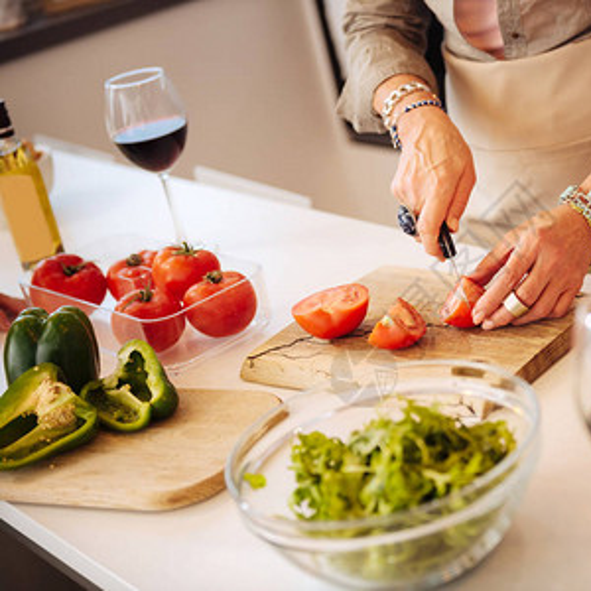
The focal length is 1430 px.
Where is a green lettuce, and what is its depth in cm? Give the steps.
Pixel: (393, 463)
Edges: (292, 493), (513, 436)
Size in pixels = sqrt((513 - 292)^2 + (493 - 436)^2) = 228 px
Actual size ≈ 15.0 cm
Distance from the camera = focal length * actual size / size in pixels = 1430 * 15.0 / 228 = 94.1 cm
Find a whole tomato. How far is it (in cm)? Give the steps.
Pixel: (67, 282)
Edges: (32, 282), (105, 282)
Size in pixels = 105 - 32 = 73 px
Actual size ≈ 6.9 cm
Distance from the camera = focal length * actual size / size in pixels = 1430 * 6.9 / 73 = 135.2 cm
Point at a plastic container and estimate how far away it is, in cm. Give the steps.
Pixel: (190, 335)
Edges: (22, 276), (266, 322)
Size in pixels = sqrt((266 - 22)^2 + (322 - 276)^2) = 248 px
Actual size ≈ 22.6 cm
Distance from the camera = focal length * actual size / size in pixels = 1430 * 22.6 / 248 = 130.3 cm
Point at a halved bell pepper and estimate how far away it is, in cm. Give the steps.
Pixel: (132, 391)
Edges: (101, 422), (160, 363)
Size in pixels = sqrt((160 - 101)^2 + (422 - 363)^2) = 83 px
Actual size ≈ 6.8 cm
Distance from the camera = focal length * actual size / size in pixels = 1430 * 6.8 / 83 = 117.2 cm
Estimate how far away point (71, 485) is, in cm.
108.4
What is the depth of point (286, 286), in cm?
139.2
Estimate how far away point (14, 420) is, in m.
1.13
